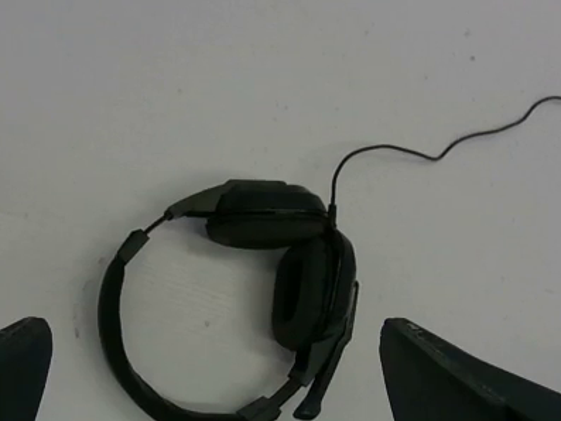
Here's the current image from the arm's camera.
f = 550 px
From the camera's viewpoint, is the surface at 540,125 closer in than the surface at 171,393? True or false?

False.

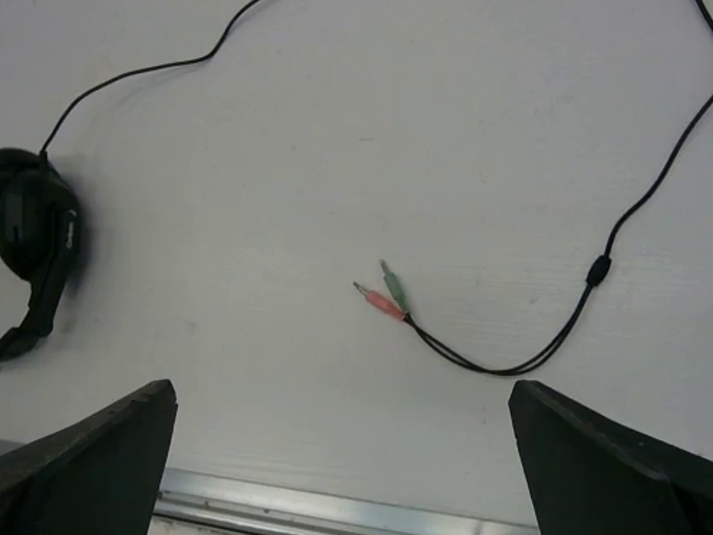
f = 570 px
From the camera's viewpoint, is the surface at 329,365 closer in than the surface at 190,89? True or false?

True.

